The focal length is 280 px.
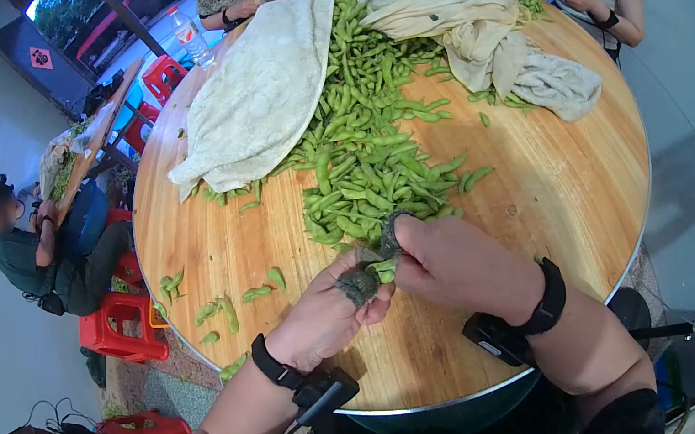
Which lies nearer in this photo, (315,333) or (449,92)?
(315,333)

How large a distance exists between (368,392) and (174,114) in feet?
2.500

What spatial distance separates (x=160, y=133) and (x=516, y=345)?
83.0 centimetres

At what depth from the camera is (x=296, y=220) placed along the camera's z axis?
0.363 meters

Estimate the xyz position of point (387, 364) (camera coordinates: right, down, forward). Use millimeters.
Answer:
(43, 155, 264)

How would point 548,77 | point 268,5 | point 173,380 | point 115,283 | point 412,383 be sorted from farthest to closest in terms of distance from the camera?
1. point 115,283
2. point 173,380
3. point 268,5
4. point 548,77
5. point 412,383

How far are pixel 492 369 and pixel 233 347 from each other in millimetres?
314

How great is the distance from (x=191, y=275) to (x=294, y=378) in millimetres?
252

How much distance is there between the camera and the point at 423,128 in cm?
36.5

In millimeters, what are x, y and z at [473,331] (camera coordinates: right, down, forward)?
(119, 107, 229)

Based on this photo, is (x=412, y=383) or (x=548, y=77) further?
(x=548, y=77)

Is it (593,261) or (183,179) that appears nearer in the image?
(593,261)

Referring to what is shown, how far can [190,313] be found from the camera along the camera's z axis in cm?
35.5

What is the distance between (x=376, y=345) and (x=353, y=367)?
0.120 feet

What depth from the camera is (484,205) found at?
0.299 metres

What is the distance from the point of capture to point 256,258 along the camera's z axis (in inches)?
14.09

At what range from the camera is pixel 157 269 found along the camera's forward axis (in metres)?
0.415

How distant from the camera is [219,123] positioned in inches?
14.17

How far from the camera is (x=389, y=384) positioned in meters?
0.253

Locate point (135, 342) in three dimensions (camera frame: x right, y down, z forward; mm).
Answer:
(-1129, 663, 1059)

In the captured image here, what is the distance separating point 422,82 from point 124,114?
175.4cm

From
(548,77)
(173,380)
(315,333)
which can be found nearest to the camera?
(315,333)

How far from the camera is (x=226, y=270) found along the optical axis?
0.364 meters
